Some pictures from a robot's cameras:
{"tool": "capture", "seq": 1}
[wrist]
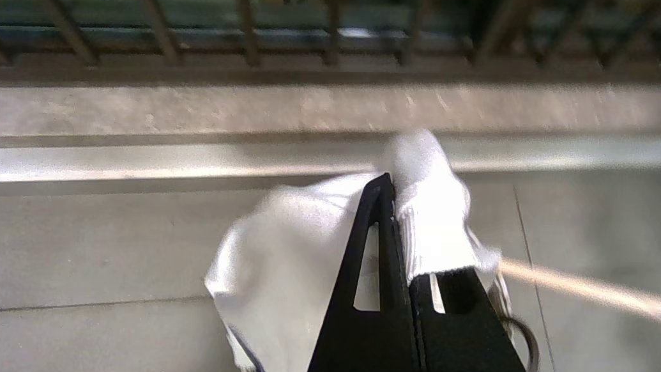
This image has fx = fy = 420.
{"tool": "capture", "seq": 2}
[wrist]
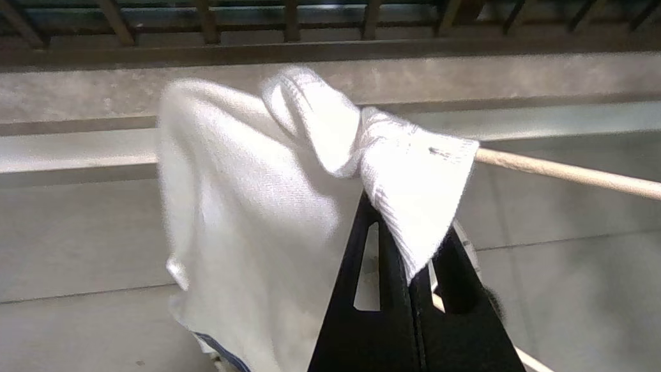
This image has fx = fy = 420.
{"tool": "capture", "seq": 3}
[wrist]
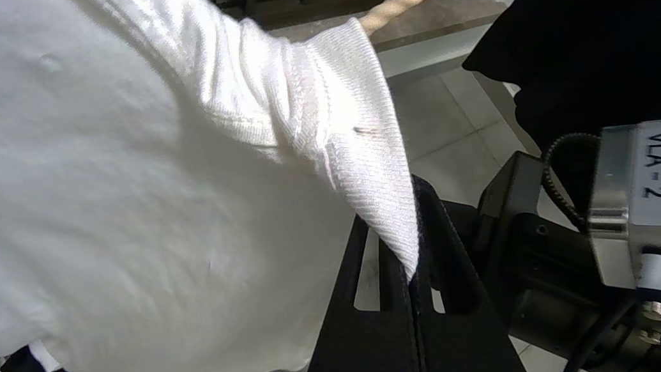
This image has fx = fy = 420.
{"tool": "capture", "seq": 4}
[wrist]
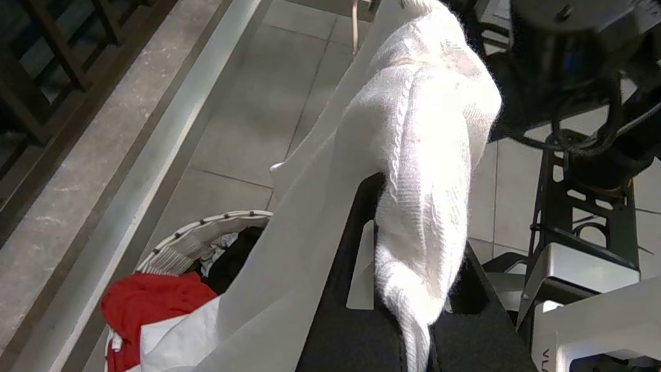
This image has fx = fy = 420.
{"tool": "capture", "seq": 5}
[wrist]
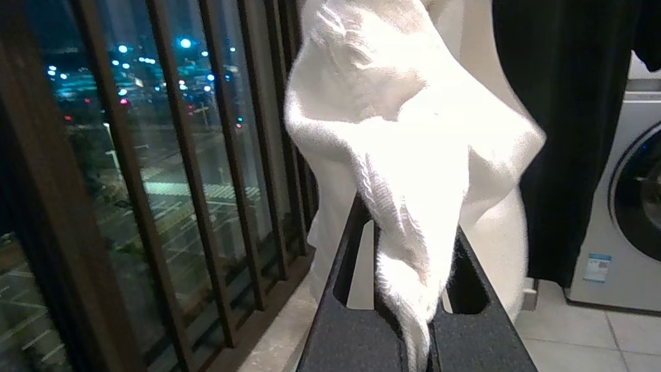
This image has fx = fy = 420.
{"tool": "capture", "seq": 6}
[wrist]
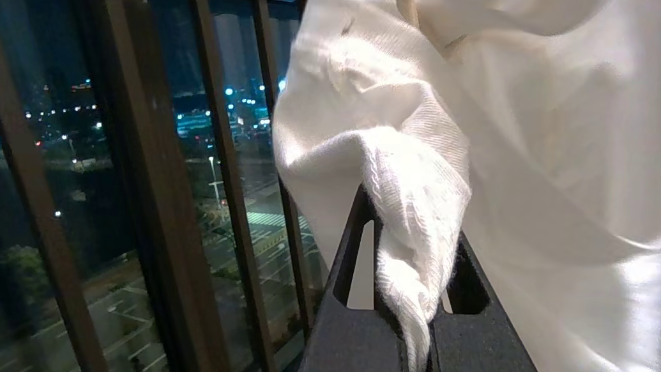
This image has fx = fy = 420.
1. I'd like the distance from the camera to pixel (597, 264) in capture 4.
53.1 centimeters
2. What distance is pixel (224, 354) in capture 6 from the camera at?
66.0 centimeters
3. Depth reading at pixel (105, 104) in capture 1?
73.4 centimeters
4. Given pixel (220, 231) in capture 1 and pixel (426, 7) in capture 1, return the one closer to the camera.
pixel (426, 7) in capture 1
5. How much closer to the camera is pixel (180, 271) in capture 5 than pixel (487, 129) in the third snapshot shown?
59.9 centimeters
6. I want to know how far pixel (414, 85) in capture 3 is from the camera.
134.3 centimeters
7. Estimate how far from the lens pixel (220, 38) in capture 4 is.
116.7 centimeters
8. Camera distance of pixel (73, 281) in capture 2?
87.5 centimeters
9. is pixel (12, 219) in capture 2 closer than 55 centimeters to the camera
no
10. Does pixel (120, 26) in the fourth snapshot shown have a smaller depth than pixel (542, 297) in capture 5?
yes
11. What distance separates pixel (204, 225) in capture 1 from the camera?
94.6 centimeters
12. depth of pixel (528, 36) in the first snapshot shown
75.1 centimeters
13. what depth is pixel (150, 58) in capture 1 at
70.6 centimeters
